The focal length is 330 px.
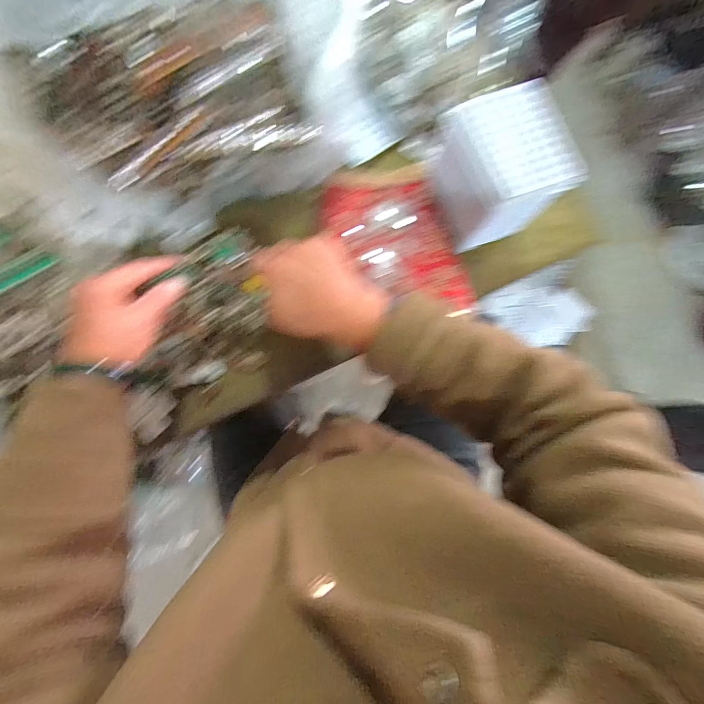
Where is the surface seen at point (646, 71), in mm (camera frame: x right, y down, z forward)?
(1121, -1067, 1265)

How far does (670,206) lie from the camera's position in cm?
126.5

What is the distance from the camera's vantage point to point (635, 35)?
49.28 inches

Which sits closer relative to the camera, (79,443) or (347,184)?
(79,443)

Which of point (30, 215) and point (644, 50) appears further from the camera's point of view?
point (644, 50)

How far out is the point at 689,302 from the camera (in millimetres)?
1278

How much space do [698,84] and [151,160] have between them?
1788 mm

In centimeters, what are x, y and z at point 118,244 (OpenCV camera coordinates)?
(-28.4, -13.0, 40.4)

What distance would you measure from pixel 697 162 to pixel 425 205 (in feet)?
4.479

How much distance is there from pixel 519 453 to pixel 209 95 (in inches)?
17.82

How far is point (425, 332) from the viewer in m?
0.273

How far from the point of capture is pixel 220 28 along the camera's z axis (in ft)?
1.052

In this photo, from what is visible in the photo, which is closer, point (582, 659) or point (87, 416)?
point (582, 659)

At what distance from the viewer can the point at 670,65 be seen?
3.905ft

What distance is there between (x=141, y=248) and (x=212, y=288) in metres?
0.128

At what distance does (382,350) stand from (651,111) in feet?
5.816

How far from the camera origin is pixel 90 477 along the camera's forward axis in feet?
0.872

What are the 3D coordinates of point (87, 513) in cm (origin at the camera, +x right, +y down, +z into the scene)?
(-20.7, 12.7, 26.0)

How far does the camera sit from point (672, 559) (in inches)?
6.57

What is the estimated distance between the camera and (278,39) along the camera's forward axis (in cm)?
34.4

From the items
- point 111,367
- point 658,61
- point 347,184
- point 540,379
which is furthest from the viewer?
point 658,61

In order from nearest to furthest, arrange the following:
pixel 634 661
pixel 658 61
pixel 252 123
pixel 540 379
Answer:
pixel 634 661
pixel 540 379
pixel 252 123
pixel 658 61

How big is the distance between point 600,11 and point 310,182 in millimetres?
1731
